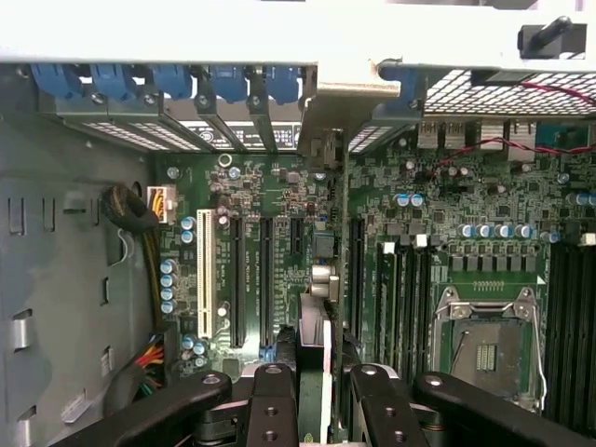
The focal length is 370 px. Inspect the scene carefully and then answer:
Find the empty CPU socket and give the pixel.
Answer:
(484, 349)

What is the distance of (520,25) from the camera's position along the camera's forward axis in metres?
0.10

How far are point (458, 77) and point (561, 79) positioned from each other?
0.04 meters

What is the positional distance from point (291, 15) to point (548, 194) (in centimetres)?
23.9

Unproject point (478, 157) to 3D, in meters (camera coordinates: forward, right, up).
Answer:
(0.250, 0.124, 0.048)

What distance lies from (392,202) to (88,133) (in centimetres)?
18.5

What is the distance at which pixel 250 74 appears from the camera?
0.14 m

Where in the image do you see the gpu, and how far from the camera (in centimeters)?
(315,335), 12.9 centimeters

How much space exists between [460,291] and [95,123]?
24.3 cm

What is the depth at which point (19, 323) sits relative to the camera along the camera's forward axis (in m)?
0.13

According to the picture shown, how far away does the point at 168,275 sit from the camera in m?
0.25

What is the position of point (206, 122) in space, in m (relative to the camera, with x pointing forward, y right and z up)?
(0.162, -0.040, 0.047)

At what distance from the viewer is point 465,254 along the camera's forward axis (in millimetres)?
255

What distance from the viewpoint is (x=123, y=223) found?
189 mm

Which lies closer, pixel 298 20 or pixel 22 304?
pixel 298 20

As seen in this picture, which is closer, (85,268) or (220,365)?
(85,268)

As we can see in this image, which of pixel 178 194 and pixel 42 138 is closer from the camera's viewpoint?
pixel 42 138

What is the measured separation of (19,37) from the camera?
0.320 feet

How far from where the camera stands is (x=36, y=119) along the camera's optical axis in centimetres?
14.0
